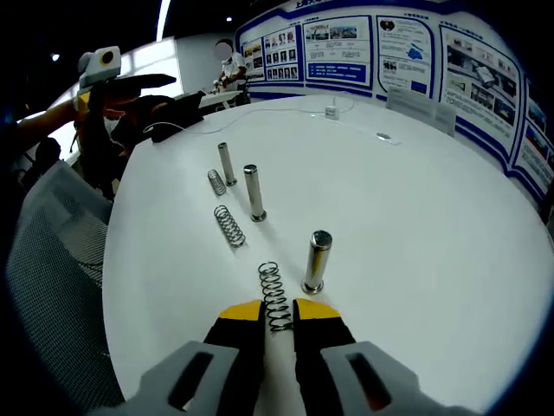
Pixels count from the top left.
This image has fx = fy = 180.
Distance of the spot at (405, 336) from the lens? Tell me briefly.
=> Around 87 millimetres.
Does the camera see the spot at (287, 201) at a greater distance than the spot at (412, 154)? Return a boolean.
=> False
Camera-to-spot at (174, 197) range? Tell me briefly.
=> It's about 231 millimetres away.
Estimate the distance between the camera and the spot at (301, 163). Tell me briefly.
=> 271 millimetres, roughly.
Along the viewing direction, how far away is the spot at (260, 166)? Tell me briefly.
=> 272 millimetres, roughly.
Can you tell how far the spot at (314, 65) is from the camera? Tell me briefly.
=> It's roughly 2026 millimetres from the lens.
